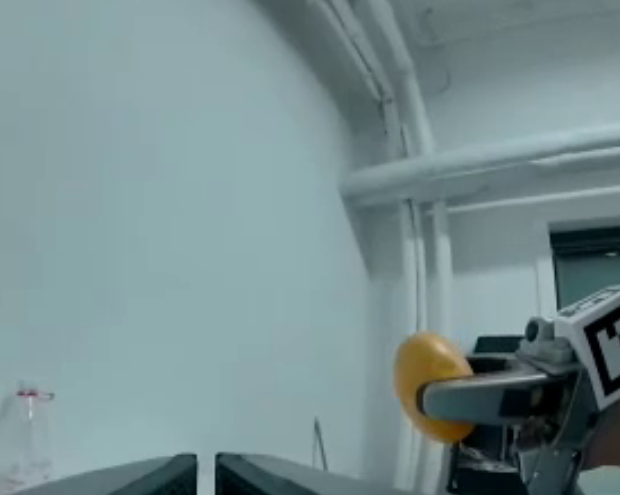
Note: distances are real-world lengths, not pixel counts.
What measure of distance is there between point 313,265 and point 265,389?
688 mm

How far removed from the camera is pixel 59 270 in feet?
1.903

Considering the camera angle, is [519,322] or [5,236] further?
[519,322]

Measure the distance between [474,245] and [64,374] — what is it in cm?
239.6

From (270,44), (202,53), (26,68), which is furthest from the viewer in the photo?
(270,44)

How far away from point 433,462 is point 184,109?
7.549 ft

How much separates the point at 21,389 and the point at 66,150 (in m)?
0.538

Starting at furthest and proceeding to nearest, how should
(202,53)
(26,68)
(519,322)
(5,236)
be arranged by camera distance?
(519,322), (202,53), (26,68), (5,236)

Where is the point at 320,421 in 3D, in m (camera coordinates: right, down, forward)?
(0.085, 0.869, 1.619)

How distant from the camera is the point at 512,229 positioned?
225.8 cm

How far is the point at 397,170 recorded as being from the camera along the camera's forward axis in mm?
2099

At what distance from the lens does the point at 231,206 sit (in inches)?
46.13

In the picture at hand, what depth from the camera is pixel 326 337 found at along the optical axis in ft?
5.833

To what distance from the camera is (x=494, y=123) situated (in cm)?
227.9

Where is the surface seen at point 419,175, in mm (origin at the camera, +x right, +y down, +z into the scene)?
(644, -420, 2053)

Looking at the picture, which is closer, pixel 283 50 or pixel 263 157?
pixel 263 157

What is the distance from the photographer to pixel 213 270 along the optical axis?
1.044 meters

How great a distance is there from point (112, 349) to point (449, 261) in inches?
79.86

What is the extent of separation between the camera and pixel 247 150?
4.321 feet

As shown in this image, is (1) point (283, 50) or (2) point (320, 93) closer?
(1) point (283, 50)

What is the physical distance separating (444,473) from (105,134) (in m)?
2.479

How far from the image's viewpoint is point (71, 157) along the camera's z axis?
63.8 cm

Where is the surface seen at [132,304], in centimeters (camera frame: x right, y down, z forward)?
(-42.7, 13.5, 74.3)
